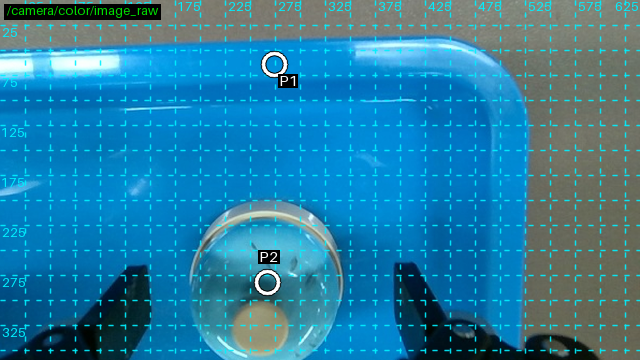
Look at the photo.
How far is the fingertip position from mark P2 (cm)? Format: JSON {"value_cm": 1.4}
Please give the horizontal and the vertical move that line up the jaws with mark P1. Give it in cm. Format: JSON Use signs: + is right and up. {"right_cm": 0.2, "up_cm": 8.0}
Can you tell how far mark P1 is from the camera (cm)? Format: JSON {"value_cm": 14.3}
